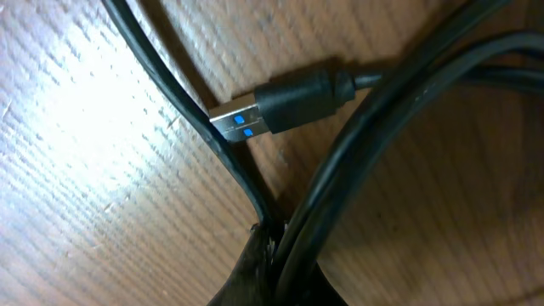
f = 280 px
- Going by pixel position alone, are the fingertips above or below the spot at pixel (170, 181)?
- below
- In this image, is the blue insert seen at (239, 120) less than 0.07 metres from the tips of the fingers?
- yes
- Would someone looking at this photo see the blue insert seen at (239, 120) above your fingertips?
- yes
